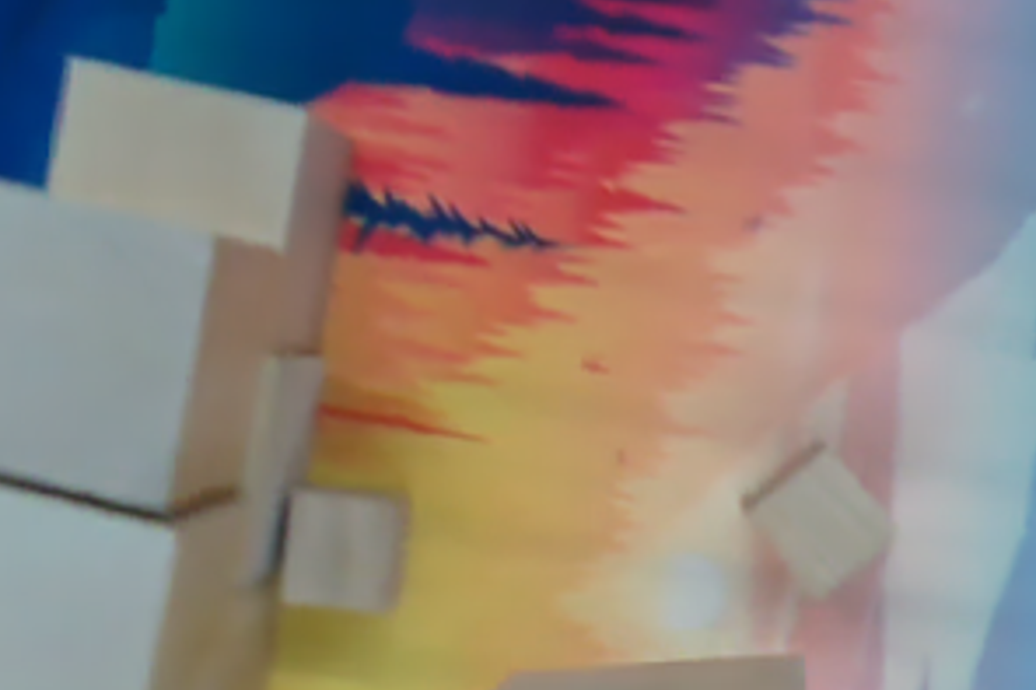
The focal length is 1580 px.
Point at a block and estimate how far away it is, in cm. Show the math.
Location: (89, 341)
Edge pixels: (49, 488), (115, 216)
Size in the image = sqrt((115 - 49)^2 + (488 - 216)^2) = 280 px
Real size ≈ 5.9 cm
Depth = focal length * real size / size in the image = 1580 * 5.9 / 280 = 33.3 cm
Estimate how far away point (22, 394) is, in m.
0.335
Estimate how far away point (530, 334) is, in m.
0.454
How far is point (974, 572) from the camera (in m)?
0.458
